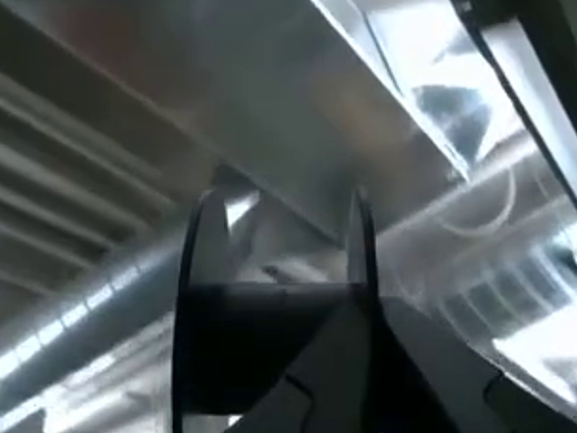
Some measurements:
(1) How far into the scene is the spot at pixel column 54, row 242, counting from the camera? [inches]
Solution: 81.1 in
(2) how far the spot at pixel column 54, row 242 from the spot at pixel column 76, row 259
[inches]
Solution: 4.6 in
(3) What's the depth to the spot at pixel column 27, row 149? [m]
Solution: 1.716 m
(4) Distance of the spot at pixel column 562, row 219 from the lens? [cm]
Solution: 245.6 cm
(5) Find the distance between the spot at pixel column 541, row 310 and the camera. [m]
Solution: 2.631 m
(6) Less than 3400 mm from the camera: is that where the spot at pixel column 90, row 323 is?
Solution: yes
